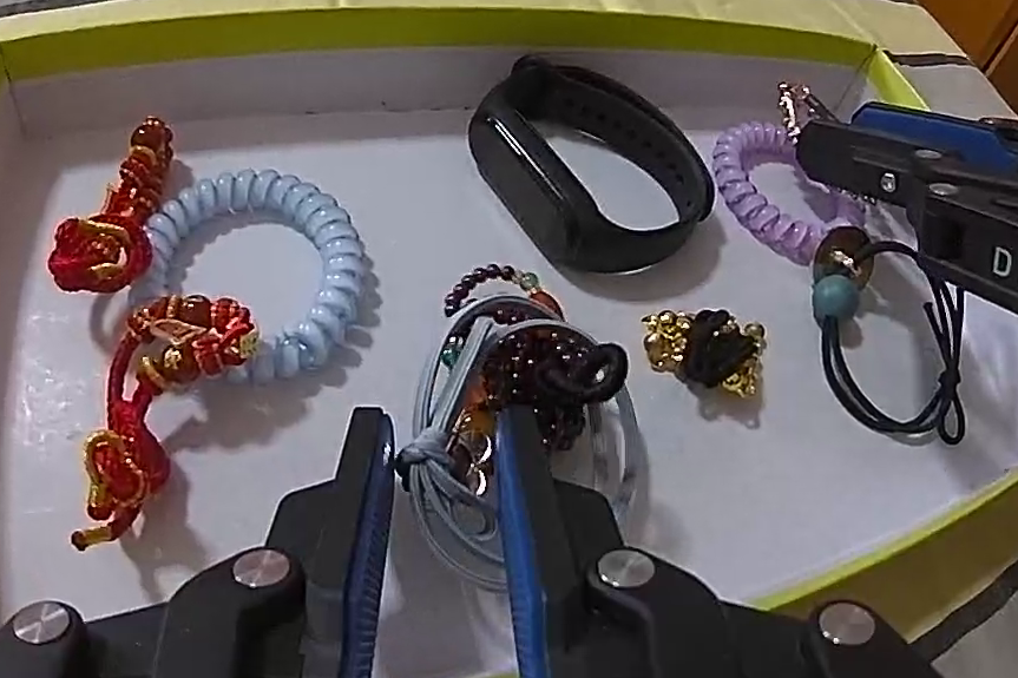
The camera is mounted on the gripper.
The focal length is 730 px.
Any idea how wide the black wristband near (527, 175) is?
2.4 in
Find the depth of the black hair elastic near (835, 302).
6.6 in
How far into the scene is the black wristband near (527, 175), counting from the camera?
6.7 in
